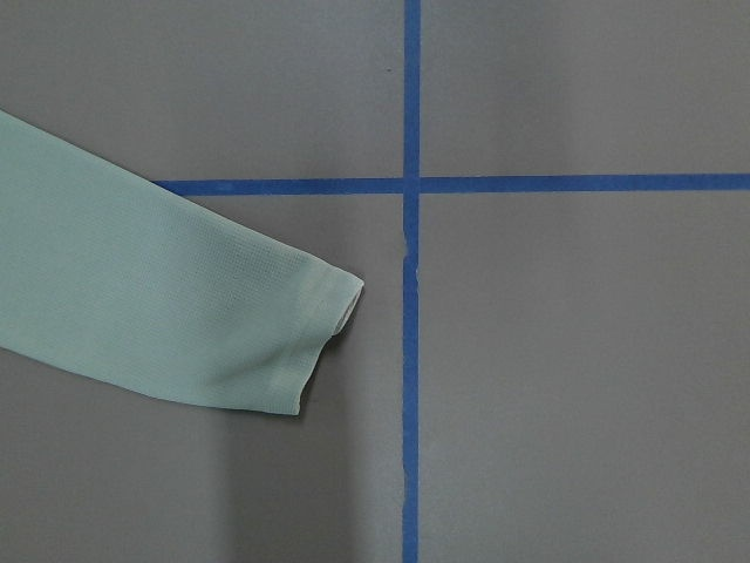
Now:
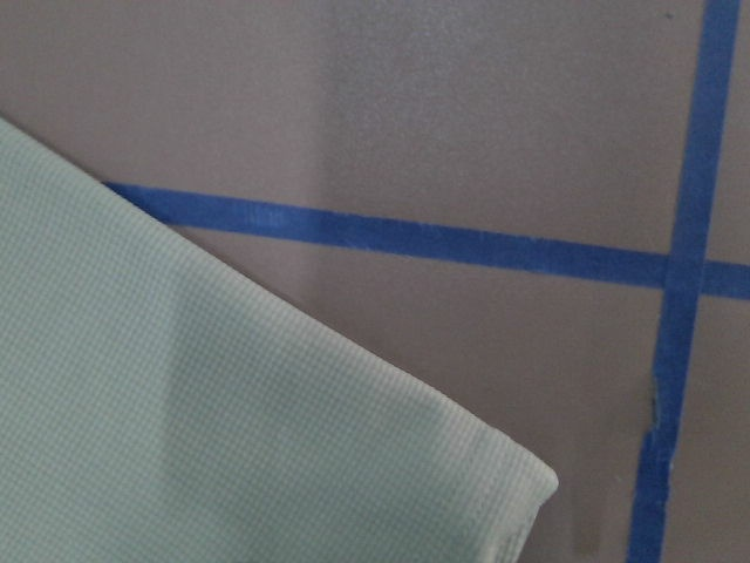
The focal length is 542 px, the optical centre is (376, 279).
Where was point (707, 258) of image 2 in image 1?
[420, 176]
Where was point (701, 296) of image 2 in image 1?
[420, 194]
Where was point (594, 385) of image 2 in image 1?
[378, 240]
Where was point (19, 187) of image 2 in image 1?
[115, 188]
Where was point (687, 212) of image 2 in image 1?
[408, 157]
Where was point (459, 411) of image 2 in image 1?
[320, 260]
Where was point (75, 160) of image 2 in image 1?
[137, 172]
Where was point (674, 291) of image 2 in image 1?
[407, 193]
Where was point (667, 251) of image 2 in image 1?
[402, 176]
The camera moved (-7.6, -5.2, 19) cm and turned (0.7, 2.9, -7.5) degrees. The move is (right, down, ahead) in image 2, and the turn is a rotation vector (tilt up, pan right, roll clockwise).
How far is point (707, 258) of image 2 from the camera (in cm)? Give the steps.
Same point in image 1: (420, 176)
Lens distortion: small
Corrected for the turn = (420, 176) rotated by (-0.7, -2.9, 7.5) degrees = (405, 188)
Parallax in x = 405 - 707 = -302 px
Pixels from centre = 405 - 376 = 29 px
Depth = (focal length * move right - pixels from centre * move ahead) / parallax = (542 * (-7.6) - 29 * 19) / (-302) = (-4119.2 - 551) / (-302) = -4670.2 / (-302) = 15.5 cm
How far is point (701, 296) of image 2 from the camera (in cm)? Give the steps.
Same point in image 1: (420, 194)
Lens distortion: small
Corrected for the turn = (420, 194) rotated by (-0.7, -2.9, 7.5) degrees = (403, 206)
Parallax in x = 403 - 701 = -298 px
Pixels from centre = 403 - 376 = 27 px
Depth = (focal length * move right - pixels from centre * move ahead) / parallax = (542 * (-7.6) - 27 * 19) / (-298) = (-4119.2 - 513) / (-298) = -4632.2 / (-298) = 15.5 cm
